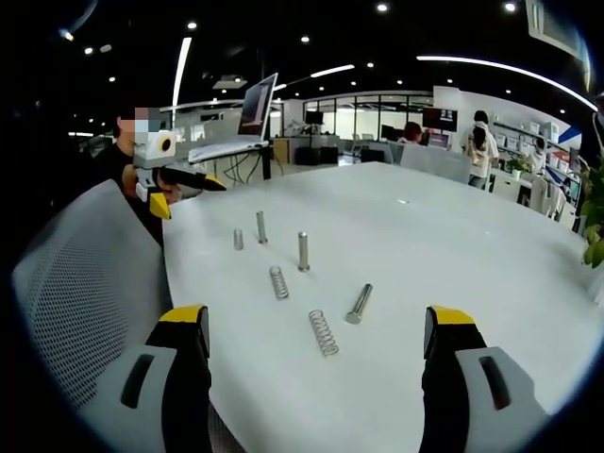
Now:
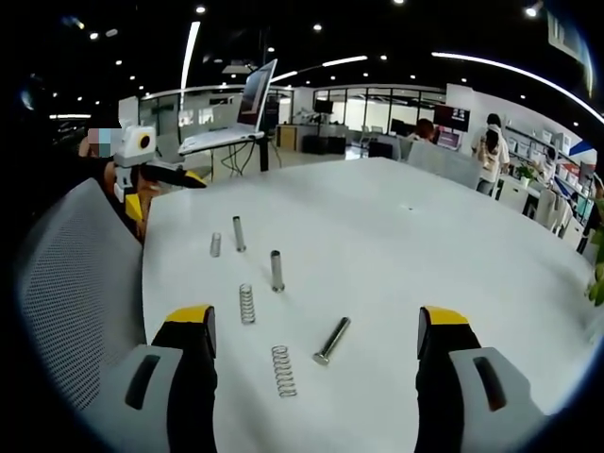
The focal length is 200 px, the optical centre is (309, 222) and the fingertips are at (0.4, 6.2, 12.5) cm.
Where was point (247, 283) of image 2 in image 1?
[276, 265]
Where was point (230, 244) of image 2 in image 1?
[252, 238]
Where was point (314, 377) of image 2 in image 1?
[350, 335]
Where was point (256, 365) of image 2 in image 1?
[296, 330]
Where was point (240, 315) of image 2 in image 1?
[273, 292]
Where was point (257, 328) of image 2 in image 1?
[291, 301]
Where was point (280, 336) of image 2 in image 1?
[313, 305]
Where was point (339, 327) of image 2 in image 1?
[364, 292]
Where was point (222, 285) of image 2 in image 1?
[249, 272]
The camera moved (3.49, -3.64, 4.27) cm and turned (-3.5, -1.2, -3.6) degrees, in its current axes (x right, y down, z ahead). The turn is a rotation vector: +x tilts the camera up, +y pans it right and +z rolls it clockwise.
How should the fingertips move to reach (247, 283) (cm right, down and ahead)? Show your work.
Match in image 1: (276, 265)
Lens distortion: too large to triangulate
Depth by eye ~ 25.1 cm
Right of the camera ~ -8.3 cm
Down from the camera ~ 8.2 cm
From the fingertips = (right, down, depth) - fingertips = (-8.3, 8.2, 25.1) - (0.4, 6.2, 12.5) = (-8.7, 2.0, 12.6) cm
Between the fingers? no
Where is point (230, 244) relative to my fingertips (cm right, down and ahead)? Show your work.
Match in image 1: (252, 238)
Lens distortion: too large to triangulate
Depth by eye ~ 32.5 cm
Right of the camera ~ -13.5 cm
Down from the camera ~ 3.9 cm
From the fingertips = (right, down, depth) - fingertips = (-13.5, 3.9, 32.5) - (0.4, 6.2, 12.5) = (-13.9, -2.3, 20.0) cm
Between the fingers? no
